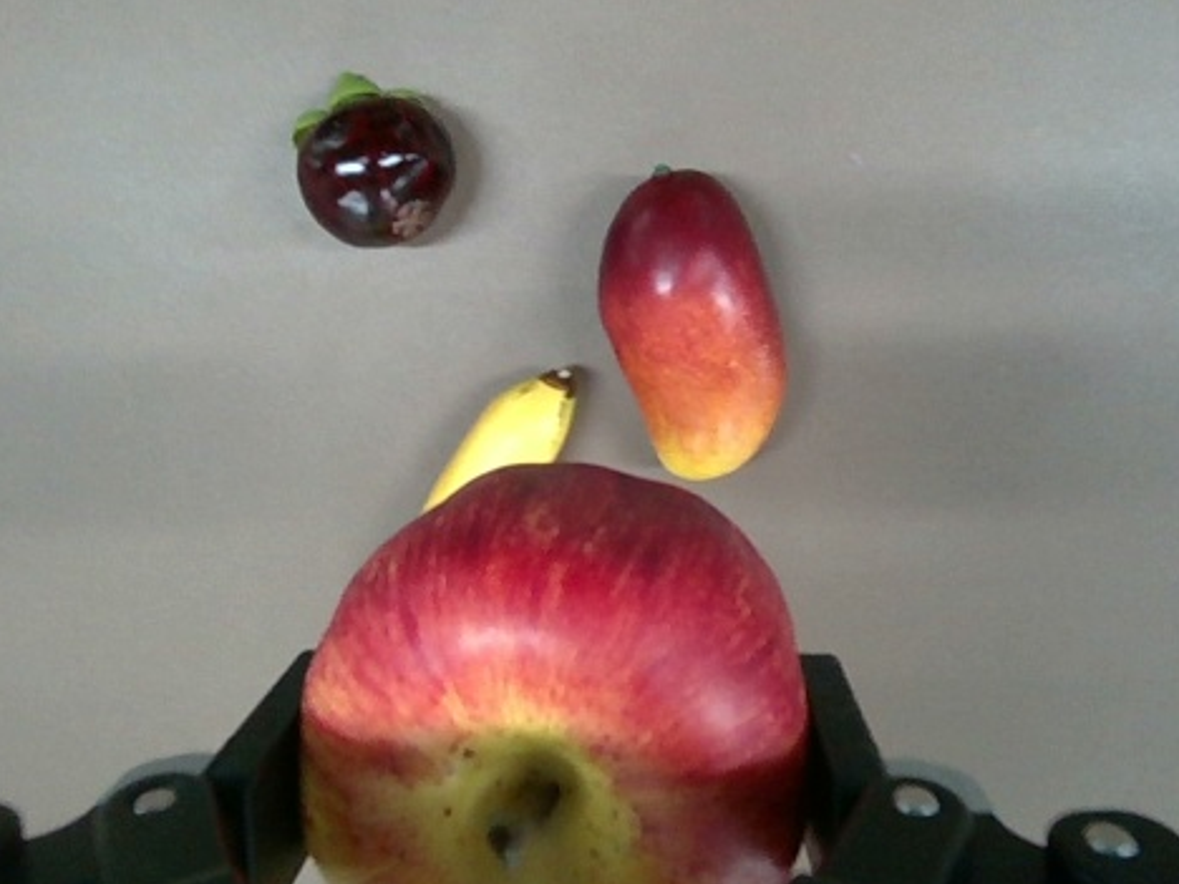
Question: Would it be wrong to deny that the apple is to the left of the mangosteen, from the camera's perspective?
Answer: No

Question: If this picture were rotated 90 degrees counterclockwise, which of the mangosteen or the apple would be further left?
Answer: The mangosteen

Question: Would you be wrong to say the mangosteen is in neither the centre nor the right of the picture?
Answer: No

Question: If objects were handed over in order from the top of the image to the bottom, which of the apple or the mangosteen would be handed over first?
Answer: The mangosteen

